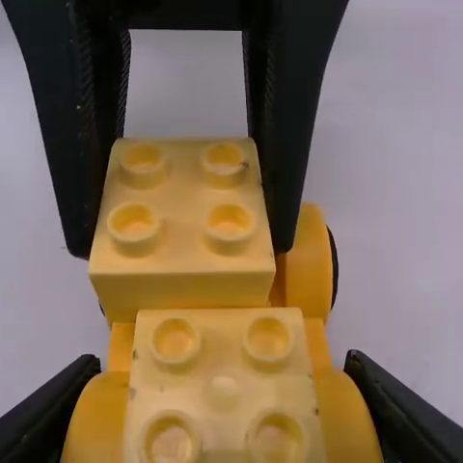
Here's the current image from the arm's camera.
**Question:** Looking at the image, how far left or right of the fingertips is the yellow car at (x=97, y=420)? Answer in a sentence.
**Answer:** That's 2.1cm left.

